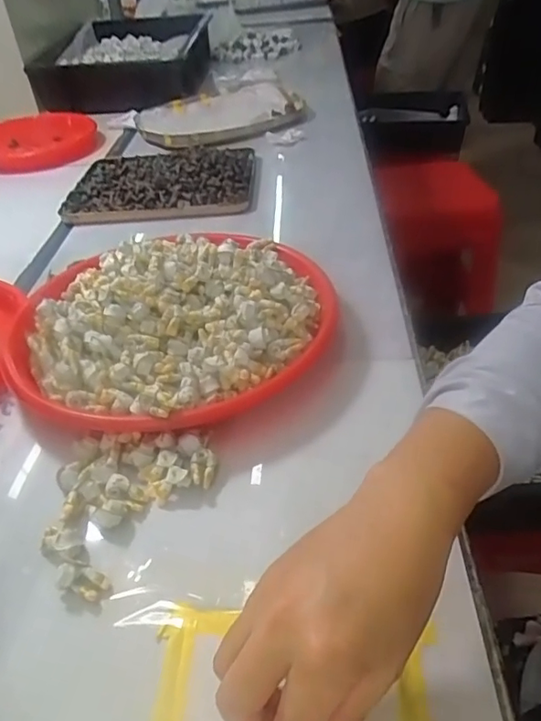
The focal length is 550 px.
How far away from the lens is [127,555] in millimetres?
343

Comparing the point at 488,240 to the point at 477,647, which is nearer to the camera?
the point at 477,647

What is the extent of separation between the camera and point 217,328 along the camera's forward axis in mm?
469

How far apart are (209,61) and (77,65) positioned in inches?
16.11

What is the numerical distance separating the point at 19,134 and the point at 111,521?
92.6 cm

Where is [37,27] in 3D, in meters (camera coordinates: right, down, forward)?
(-0.606, -0.858, 1.493)

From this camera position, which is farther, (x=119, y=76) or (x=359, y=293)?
(x=119, y=76)

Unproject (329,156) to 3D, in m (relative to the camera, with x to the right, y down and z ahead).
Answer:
(0.092, -0.319, 0.893)

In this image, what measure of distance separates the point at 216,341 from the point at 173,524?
16.0 centimetres

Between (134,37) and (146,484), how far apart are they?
137.6 centimetres

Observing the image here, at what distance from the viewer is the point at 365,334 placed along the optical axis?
0.502 meters

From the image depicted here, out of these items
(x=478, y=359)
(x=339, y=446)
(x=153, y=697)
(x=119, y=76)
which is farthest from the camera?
(x=119, y=76)

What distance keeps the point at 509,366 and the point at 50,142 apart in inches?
39.81

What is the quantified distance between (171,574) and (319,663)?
15.4 cm

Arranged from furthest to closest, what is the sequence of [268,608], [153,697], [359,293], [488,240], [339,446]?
1. [488,240]
2. [359,293]
3. [339,446]
4. [153,697]
5. [268,608]

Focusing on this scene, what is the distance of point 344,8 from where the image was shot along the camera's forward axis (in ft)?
7.705

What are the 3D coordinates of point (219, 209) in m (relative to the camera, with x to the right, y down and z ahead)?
(-0.066, -0.194, 0.734)

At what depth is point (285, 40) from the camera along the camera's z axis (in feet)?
4.858

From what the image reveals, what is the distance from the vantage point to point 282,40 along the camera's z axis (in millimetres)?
1474

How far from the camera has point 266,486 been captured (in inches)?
15.10

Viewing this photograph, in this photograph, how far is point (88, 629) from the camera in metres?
0.307

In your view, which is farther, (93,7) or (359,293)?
(93,7)

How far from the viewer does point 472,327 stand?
785mm
